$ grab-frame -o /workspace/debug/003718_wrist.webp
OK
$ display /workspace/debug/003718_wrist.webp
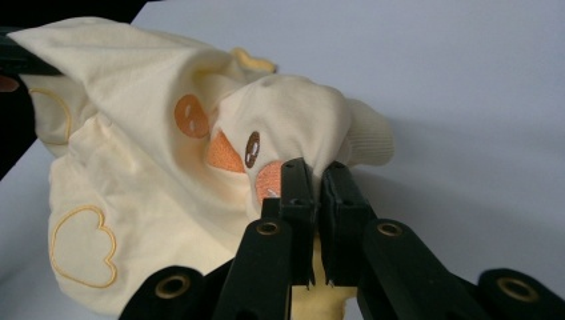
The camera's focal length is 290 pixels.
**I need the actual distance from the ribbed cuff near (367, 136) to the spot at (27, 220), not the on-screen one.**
Somewhere around 45.7 cm.

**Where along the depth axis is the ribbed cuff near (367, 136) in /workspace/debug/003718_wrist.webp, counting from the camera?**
About 12.4 cm.

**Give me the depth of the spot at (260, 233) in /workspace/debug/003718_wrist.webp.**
Its depth is about 6.8 cm.

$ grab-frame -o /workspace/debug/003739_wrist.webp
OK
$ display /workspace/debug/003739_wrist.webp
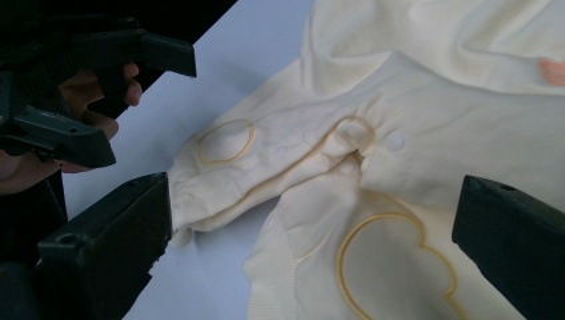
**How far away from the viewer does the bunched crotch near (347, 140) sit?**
Its depth is about 15.5 cm.

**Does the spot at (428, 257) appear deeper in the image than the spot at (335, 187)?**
No

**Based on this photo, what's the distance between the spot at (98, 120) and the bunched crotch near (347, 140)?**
It comes to 20.1 cm.

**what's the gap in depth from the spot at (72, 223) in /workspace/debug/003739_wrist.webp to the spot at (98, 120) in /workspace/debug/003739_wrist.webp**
The spot at (98, 120) in /workspace/debug/003739_wrist.webp is 17.3 cm farther back.

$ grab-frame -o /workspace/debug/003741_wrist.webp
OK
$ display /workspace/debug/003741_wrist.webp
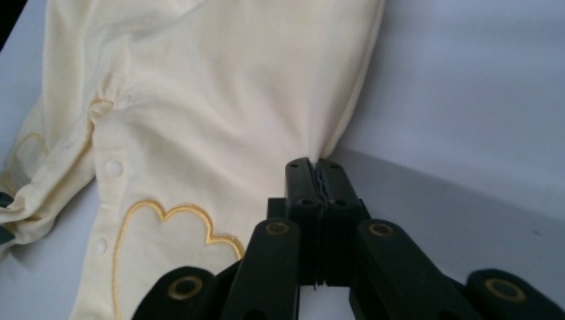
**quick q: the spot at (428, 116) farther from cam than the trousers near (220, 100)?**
No

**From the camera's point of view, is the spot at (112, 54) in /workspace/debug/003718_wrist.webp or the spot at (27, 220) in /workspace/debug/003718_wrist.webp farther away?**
The spot at (27, 220) in /workspace/debug/003718_wrist.webp, I'd say.

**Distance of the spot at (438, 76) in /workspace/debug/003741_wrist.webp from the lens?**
About 11.4 cm from the camera.

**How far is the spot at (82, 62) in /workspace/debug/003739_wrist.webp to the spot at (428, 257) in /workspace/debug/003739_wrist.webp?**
23.6 cm

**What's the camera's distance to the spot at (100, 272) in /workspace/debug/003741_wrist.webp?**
Close to 16.8 cm.

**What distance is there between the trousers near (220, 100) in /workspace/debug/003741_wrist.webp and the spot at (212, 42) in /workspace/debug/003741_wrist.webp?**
About 3.9 cm.

